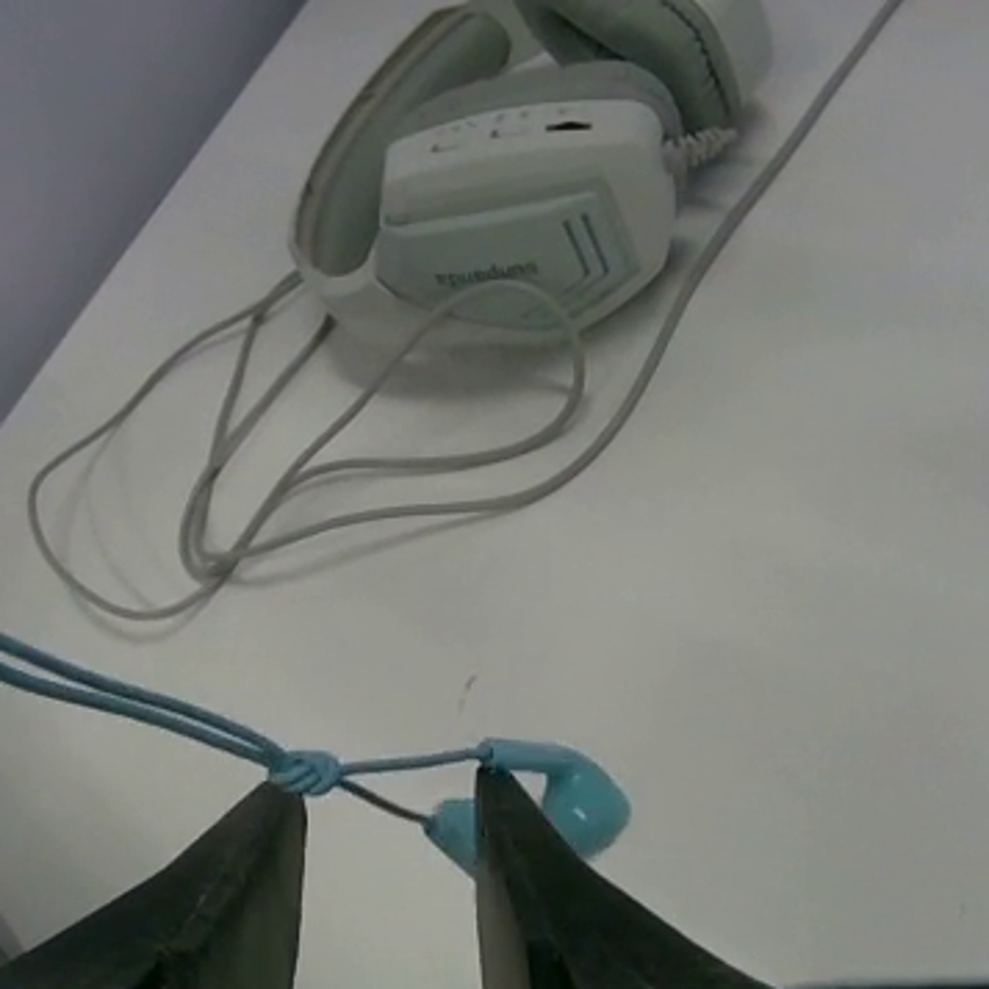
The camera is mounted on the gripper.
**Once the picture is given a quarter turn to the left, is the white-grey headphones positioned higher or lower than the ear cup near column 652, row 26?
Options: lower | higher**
lower

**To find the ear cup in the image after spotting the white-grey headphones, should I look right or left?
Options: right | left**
right

